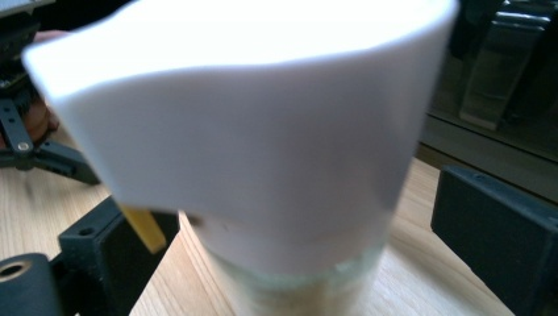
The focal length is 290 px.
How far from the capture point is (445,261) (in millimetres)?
141

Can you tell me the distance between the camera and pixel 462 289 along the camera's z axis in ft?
0.43

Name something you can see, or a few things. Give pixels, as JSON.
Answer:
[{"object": "jar", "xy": [263, 150]}]
